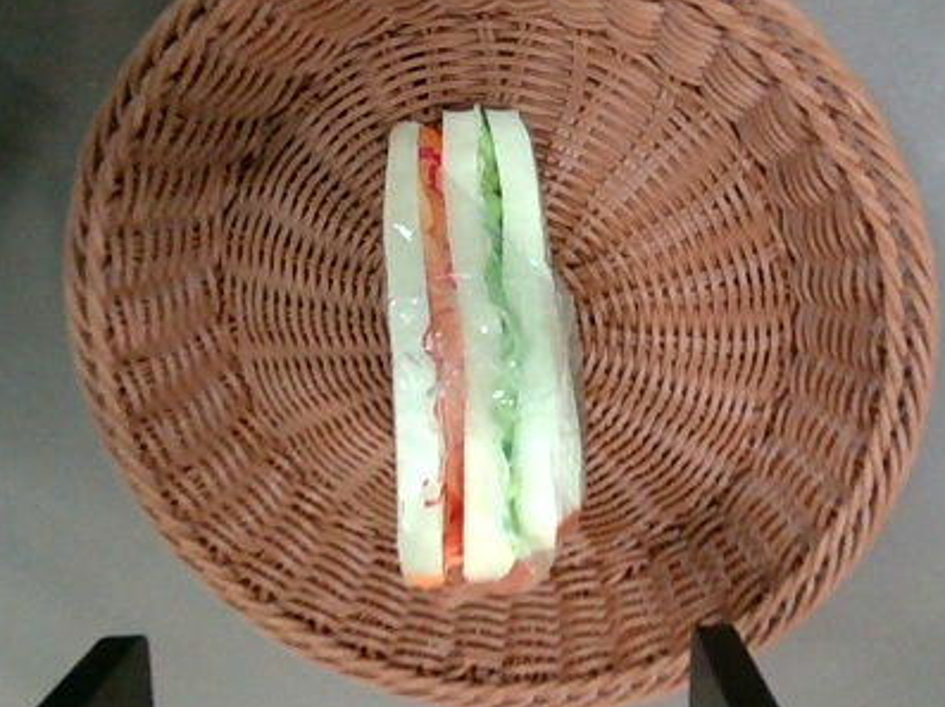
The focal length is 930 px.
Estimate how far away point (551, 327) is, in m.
0.278
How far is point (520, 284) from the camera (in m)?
0.279
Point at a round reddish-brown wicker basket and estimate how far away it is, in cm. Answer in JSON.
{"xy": [741, 217], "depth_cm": 32.2}
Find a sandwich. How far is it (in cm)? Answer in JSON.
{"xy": [474, 367], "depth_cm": 26.3}
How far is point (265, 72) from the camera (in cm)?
31.3
